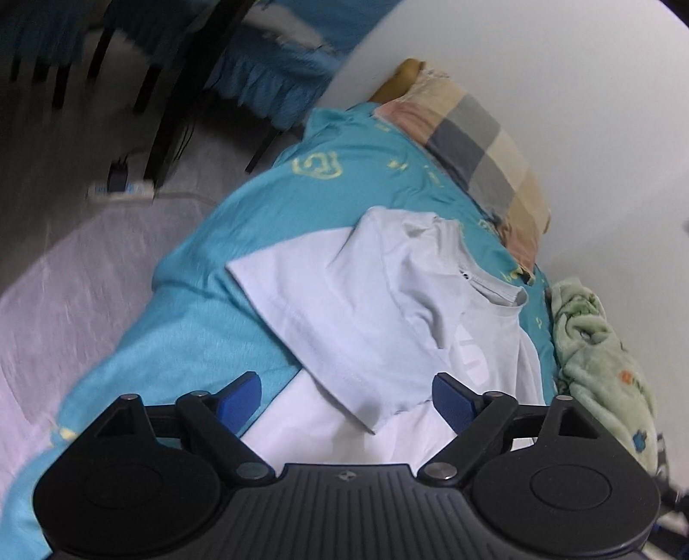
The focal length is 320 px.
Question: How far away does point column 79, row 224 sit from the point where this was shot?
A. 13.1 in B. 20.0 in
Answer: B. 20.0 in

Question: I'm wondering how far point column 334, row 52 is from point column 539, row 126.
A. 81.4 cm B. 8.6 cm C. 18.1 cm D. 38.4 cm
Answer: A. 81.4 cm

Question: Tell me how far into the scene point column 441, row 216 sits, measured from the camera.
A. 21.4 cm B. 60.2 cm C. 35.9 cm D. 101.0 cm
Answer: B. 60.2 cm

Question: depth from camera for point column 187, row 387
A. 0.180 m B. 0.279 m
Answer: A. 0.180 m

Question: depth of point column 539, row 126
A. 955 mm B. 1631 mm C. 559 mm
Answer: A. 955 mm

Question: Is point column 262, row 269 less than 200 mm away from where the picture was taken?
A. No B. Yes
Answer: A. No

